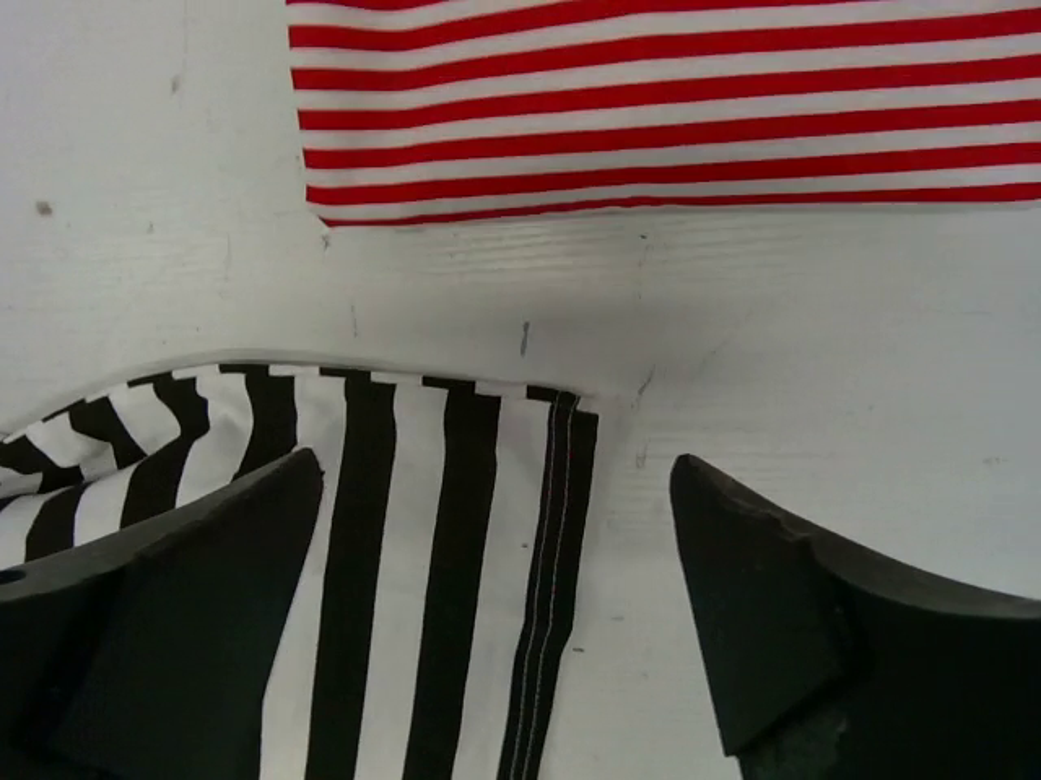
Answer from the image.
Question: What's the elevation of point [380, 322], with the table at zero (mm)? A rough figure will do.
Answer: 0

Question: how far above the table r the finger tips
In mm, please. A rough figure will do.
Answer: 85

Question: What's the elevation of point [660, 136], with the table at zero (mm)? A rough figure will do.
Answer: 40

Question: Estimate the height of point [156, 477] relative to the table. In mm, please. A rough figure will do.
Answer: 23

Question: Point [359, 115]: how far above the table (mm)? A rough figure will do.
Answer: 50

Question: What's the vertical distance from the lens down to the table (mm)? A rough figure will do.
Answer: 224

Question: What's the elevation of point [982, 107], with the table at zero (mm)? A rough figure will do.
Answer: 36

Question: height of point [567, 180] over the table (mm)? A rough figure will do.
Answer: 39

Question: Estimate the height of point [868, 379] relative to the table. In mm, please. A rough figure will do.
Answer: 0

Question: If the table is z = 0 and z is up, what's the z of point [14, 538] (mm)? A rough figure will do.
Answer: 32

